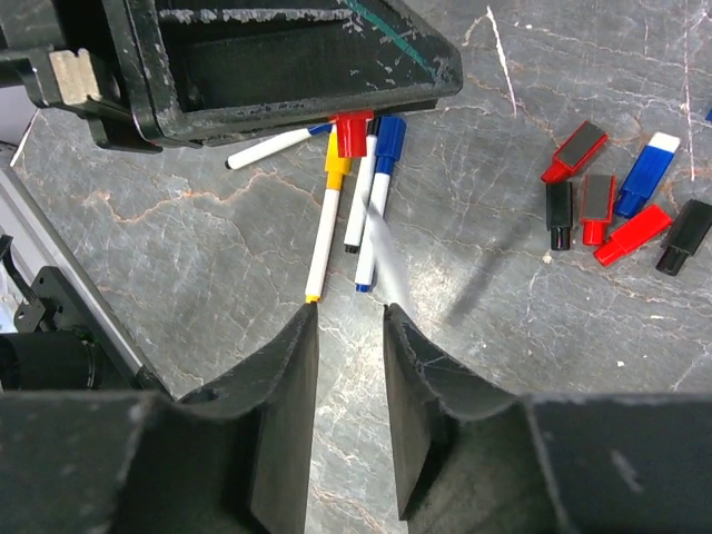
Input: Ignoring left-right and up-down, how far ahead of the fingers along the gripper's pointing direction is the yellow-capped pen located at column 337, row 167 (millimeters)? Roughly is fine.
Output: 136 mm.
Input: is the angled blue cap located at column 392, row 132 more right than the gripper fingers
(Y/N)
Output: Y.
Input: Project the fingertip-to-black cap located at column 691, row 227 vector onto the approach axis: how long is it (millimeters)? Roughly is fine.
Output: 51 mm.
